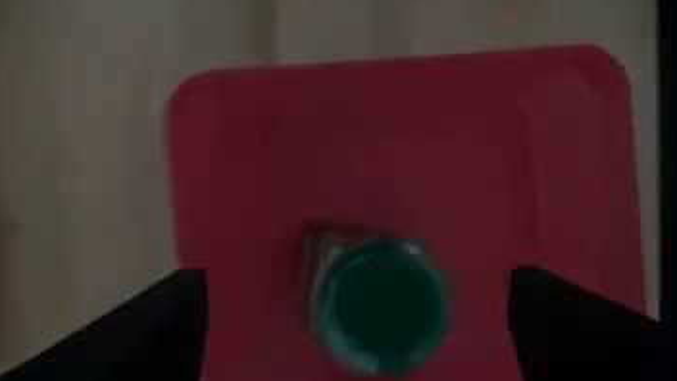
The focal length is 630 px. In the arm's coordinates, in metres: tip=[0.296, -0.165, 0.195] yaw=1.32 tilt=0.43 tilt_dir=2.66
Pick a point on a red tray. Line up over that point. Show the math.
Red tray: at (262, 168)
Where the gripper would land: (288, 257)
Gap right in the image ≈ -0.012 m
Gap up in the image ≈ 0.044 m
Image right, in the arm's axes = (cos(yaw), sin(yaw)) = (cos(1.32), sin(1.32)) = (0.248, 0.969)
Image up, in the arm's axes = (-sin(yaw), cos(yaw)) = (-0.969, 0.248)
Move = gap right × image right + gap up × image up = -0.012 × (0.248, 0.969) + 0.044 × (-0.969, 0.248) = (-0.046, -0.001) m
Goal = tip + move = (0.296, -0.165) + (-0.046, -0.001) = (0.250, -0.166) m
Distance to move = √((-0.046)² + (-0.001)²) = 0.046 m
Lined up to begin with (within 0.02 m)? 0.046 ≥ 0.02, so no
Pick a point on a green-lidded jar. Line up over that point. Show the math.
Green-lidded jar: at (381, 303)
Where the gripper would land: (288, 257)
Gap right in the image ≈ 0.025 m
Gap up in the image ≈ -0.011 m
Image right, in the arm's axes = (cos(yaw), sin(yaw)) = (cos(1.32), sin(1.32)) = (0.248, 0.969)
Image up, in the arm's axes = (-sin(yaw), cos(yaw)) = (-0.969, 0.248)
Move = gap right × image right + gap up × image up = 0.025 × (0.248, 0.969) + (-0.011) × (-0.969, 0.248) = (0.017, 0.021) m
Goal = tip + move = (0.296, -0.165) + (0.017, 0.021) = (0.313, -0.144) m
Distance to move = √(0.017² + 0.021²) = 0.027 m
Lined up to begin with (within 0.02 m)? 0.027 ≥ 0.02, so no
